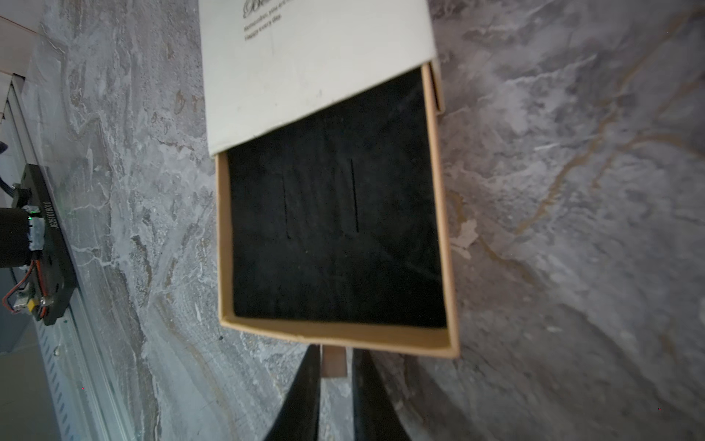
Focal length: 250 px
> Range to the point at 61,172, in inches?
Roughly 11.3 in
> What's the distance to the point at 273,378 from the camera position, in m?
Roughly 0.130 m
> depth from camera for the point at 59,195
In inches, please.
Roughly 11.2 in
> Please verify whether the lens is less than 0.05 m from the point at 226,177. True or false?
False
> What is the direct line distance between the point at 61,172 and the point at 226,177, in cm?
Roughly 32.8 cm
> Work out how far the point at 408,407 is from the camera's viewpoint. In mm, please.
Roughly 99 mm
